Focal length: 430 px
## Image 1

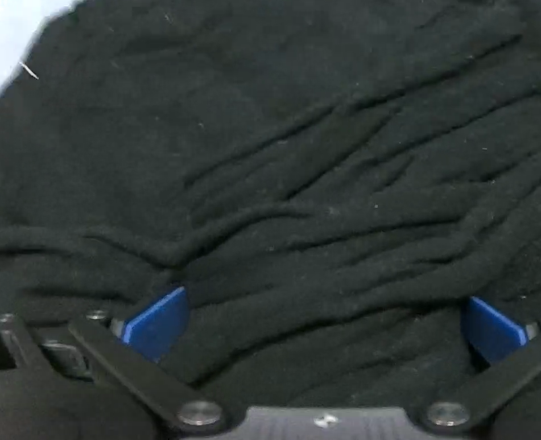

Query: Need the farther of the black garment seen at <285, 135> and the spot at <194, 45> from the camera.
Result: the spot at <194, 45>
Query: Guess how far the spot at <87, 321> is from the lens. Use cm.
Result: 9.7 cm
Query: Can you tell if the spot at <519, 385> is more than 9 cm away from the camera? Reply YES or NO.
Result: NO
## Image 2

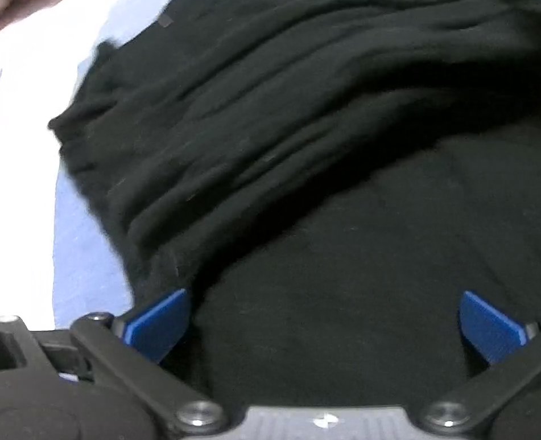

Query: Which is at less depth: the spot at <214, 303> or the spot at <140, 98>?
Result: the spot at <214, 303>
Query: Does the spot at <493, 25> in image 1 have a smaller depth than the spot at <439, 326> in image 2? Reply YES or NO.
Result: NO
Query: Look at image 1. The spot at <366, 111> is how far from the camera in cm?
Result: 17.9 cm
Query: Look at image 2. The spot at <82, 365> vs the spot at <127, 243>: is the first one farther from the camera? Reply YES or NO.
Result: NO
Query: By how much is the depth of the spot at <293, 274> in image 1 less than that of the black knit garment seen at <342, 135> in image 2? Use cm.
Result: 3.8 cm
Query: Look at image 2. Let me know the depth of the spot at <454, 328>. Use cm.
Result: 15.8 cm
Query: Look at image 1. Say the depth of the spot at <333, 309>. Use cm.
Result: 14.3 cm
